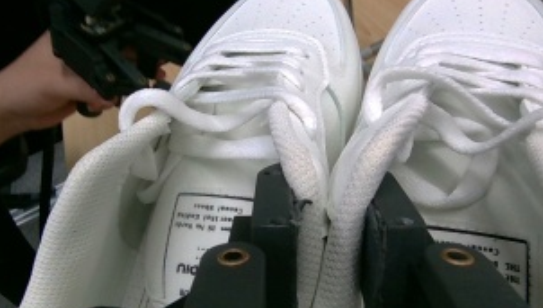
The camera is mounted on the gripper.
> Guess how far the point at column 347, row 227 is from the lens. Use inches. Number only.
3.6
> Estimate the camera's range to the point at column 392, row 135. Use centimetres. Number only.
10.1
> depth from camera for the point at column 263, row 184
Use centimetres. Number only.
10.0
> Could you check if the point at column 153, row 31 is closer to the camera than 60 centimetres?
Yes.
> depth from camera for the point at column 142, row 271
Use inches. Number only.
5.6
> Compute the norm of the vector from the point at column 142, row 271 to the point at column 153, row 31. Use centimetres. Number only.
25.2
